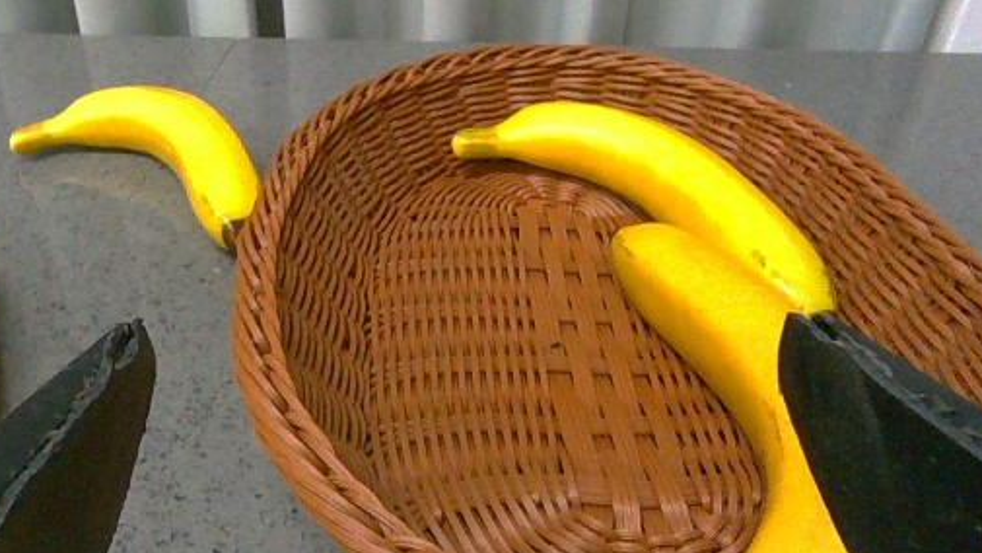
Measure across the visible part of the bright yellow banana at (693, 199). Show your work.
Actual span ≈ 15.6 cm
Opposite edges: (509, 117), (815, 253)
Span in pixels = sqrt((815 - 509)^2 + (253 - 117)^2) = 335 px
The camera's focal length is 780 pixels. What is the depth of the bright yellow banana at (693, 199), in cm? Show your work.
Depth = focal length * actual span / span in pixels = 780 * 15.6 / 335 = 36.3 cm
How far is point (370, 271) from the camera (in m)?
0.348
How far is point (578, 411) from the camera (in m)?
0.281
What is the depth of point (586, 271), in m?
0.350
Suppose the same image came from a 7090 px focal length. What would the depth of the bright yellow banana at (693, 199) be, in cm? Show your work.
Depth = focal length * actual span / span in pixels = 7090 * 15.6 / 335 = 330.2 cm
